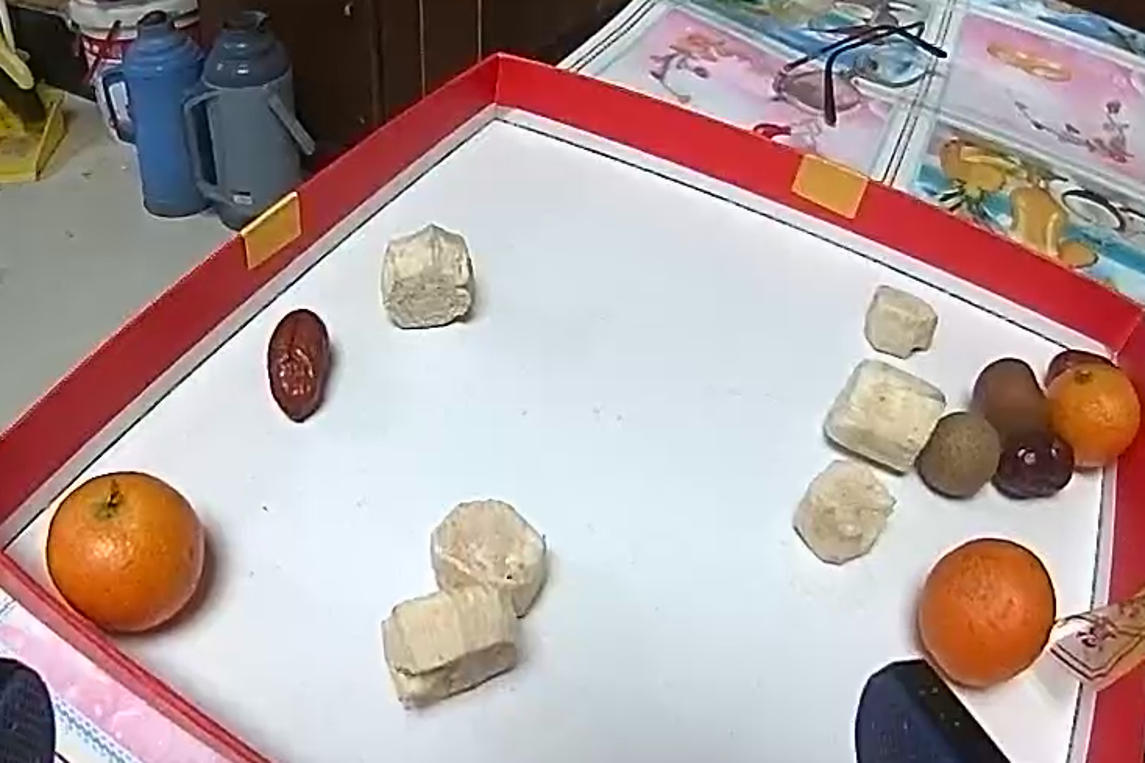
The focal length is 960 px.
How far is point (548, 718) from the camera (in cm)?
19.1
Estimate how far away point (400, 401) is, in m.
0.253
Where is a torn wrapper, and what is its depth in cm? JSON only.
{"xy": [1111, 628], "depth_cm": 18.0}
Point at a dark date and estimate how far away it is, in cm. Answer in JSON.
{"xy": [1030, 464], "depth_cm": 23.0}
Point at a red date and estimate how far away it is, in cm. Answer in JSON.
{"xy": [297, 361], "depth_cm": 24.5}
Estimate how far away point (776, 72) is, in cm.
42.5
